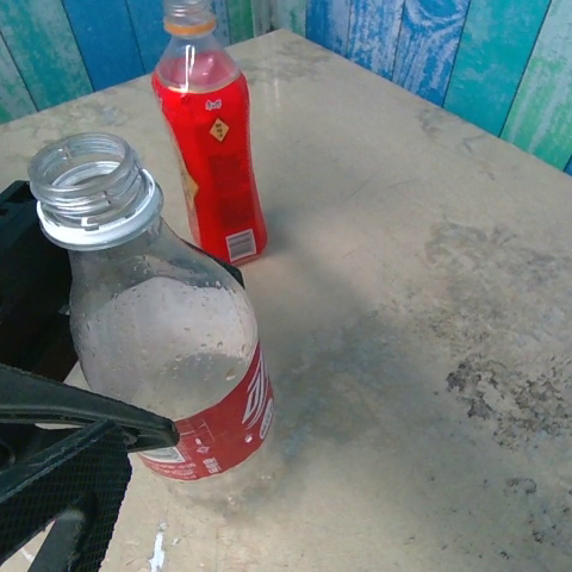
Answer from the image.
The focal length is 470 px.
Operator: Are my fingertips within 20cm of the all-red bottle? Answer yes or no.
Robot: no
